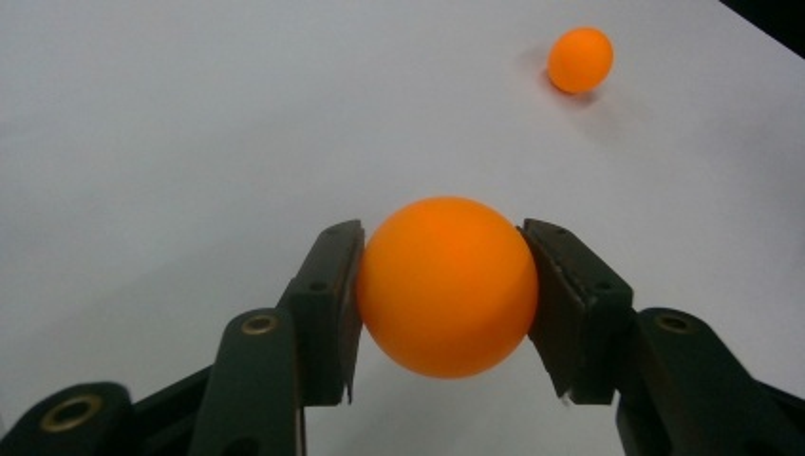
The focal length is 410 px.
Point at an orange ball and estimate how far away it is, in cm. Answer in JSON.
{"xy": [449, 270], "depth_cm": 6.9}
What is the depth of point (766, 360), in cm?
20.9
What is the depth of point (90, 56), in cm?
21.1
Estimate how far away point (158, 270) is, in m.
0.17
